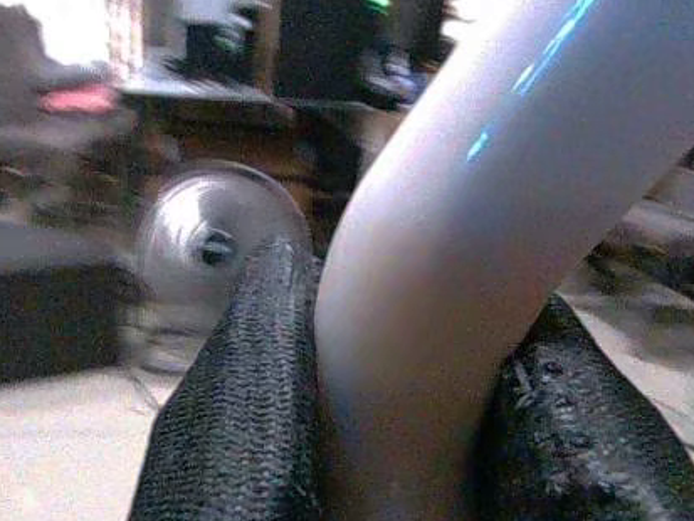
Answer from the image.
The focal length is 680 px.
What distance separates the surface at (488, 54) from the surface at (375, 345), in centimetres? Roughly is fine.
Approximately 3 centimetres

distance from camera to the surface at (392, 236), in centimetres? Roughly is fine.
Approximately 6 centimetres

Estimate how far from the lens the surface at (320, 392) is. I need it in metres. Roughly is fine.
Approximately 0.07 metres

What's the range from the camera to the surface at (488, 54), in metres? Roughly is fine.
Approximately 0.06 metres

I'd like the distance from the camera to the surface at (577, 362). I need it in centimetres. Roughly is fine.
Approximately 7 centimetres

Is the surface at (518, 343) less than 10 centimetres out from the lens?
Yes

